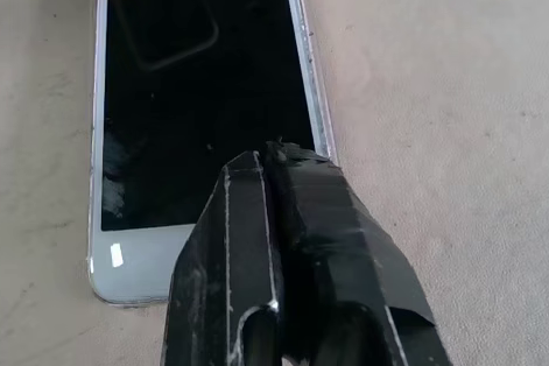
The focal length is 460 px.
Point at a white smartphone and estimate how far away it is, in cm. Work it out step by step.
Pixel: (169, 122)
Endpoints: (94, 90), (322, 90)
Size in pixels = 322 - 94 = 228 px
True size: about 6.2 cm
Depth = focal length * true size / size in pixels = 460 * 6.2 / 228 = 12.5 cm
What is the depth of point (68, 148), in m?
0.126
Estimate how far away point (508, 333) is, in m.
0.101
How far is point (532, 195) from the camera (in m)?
0.112
